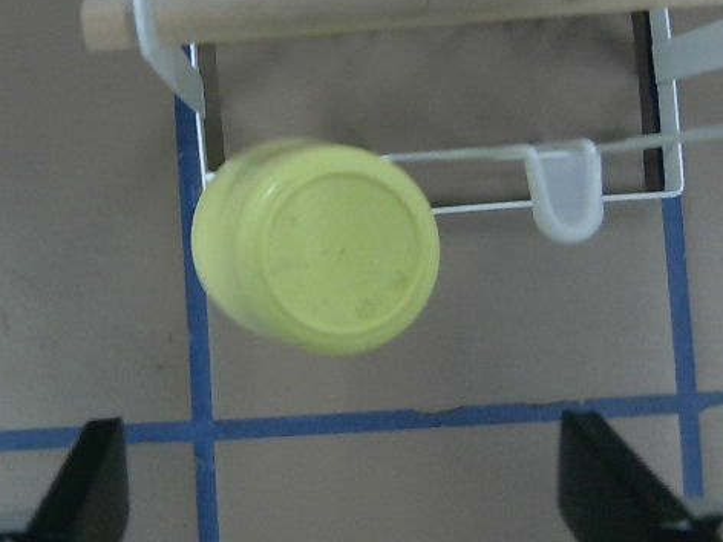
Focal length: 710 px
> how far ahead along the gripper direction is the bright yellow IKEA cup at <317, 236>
~3.6 centimetres
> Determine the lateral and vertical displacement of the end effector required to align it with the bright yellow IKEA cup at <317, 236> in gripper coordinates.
left 0.3 centimetres; up 3.7 centimetres
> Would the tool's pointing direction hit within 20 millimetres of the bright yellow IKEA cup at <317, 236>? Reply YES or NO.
NO
